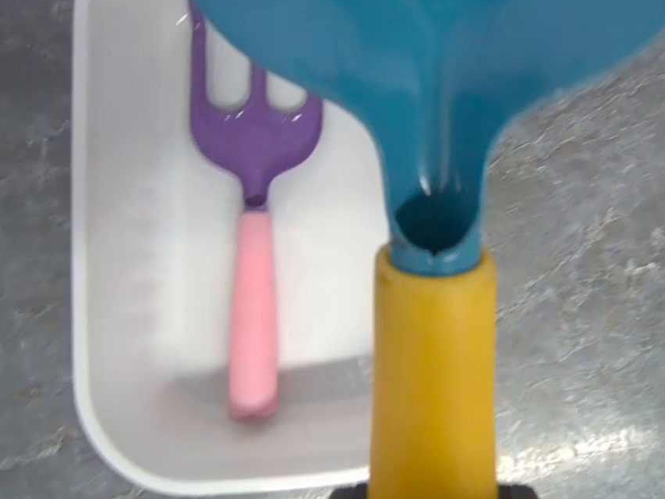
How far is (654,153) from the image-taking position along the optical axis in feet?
0.973

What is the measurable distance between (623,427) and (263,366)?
0.215 meters

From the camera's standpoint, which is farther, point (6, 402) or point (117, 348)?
point (6, 402)

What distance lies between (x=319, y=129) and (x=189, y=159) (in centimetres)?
7.3

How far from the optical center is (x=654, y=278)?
0.297 meters

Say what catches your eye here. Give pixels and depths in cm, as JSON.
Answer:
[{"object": "storage box", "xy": [85, 243], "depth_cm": 24.6}]

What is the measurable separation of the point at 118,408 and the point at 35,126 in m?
0.155

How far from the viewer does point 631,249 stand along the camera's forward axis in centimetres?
29.8

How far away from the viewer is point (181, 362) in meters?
0.307

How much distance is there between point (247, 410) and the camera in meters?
0.286

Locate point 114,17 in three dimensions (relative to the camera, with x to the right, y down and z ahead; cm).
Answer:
(-9.9, -10.2, 26.0)

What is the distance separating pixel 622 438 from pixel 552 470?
47 millimetres

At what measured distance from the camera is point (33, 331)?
0.316 meters

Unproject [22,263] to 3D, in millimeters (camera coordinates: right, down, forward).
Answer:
(-163, 6, 316)

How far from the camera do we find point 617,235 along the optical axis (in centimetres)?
29.8

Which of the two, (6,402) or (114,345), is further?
(6,402)

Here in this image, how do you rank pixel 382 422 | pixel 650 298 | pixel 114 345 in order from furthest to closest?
pixel 650 298 > pixel 114 345 > pixel 382 422

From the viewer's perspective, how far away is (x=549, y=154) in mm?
300
